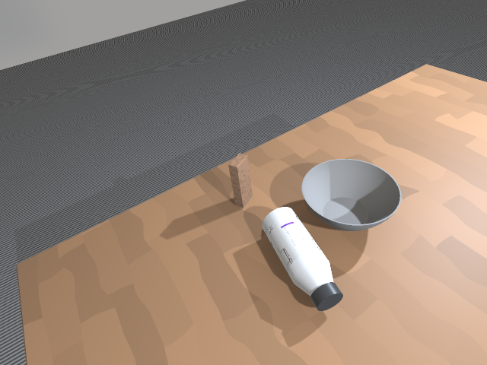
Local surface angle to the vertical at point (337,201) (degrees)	89 deg
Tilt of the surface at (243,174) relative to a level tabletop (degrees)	90 deg
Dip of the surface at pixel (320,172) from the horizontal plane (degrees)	64 deg
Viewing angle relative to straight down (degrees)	47 deg
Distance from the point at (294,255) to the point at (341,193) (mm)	148 mm
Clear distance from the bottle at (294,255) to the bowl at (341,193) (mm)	18 mm
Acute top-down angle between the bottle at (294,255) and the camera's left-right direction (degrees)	69 deg
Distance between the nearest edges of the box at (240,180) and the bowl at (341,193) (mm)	75 mm
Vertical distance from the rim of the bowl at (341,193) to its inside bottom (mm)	46 mm
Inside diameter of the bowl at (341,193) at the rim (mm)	115 mm
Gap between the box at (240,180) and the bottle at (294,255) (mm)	59 mm
